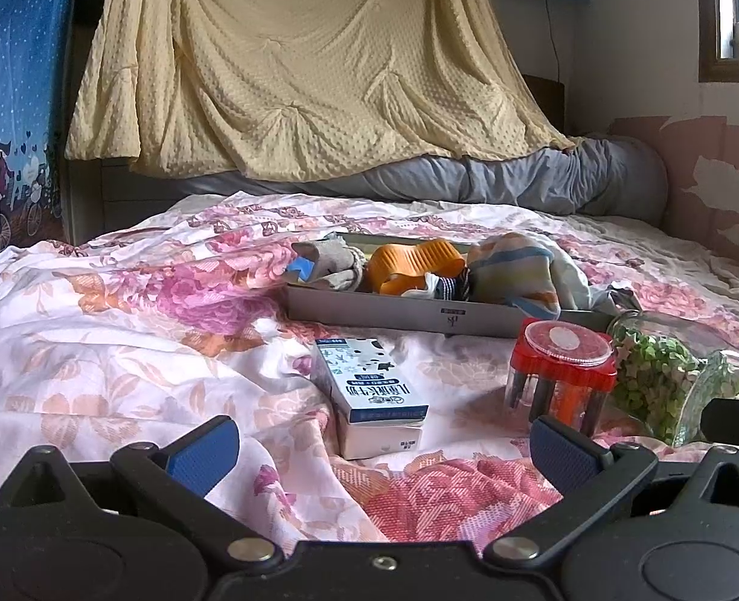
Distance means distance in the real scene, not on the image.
How far is pixel column 654, row 93 from pixel column 78, row 241? Roughly is fine. Answer: 7 feet.
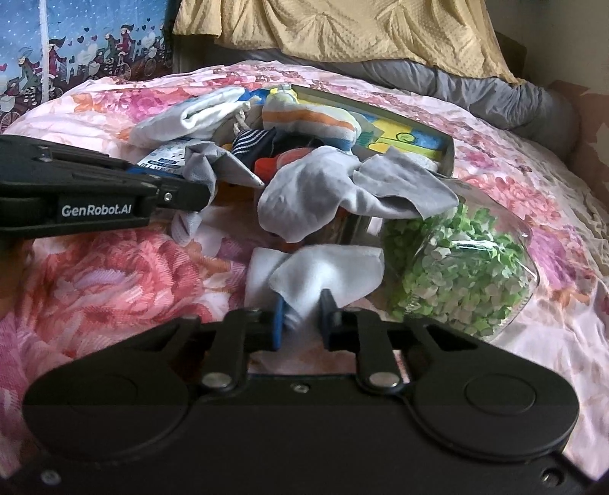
How far is pixel column 362, row 451 from pixel column 462, row 88? Roughly is fine. Answer: 4 feet.
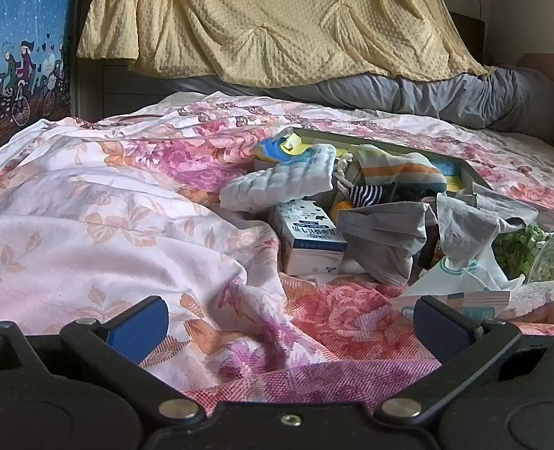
How far is pixel column 178, row 54 from pixel column 483, row 61? Roughly is fine. Answer: 5 feet.
